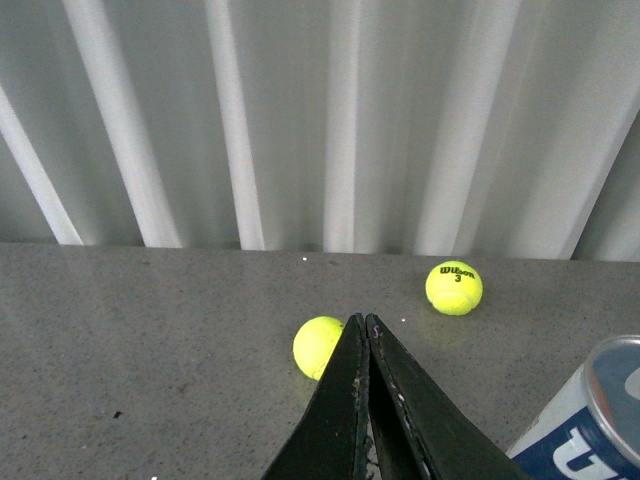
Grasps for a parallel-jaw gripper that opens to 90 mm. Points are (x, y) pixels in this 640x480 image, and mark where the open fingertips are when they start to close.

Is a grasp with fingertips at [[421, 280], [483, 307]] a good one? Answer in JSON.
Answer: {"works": true}

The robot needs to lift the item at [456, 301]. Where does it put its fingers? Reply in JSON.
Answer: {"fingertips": [[418, 283], [488, 303]]}

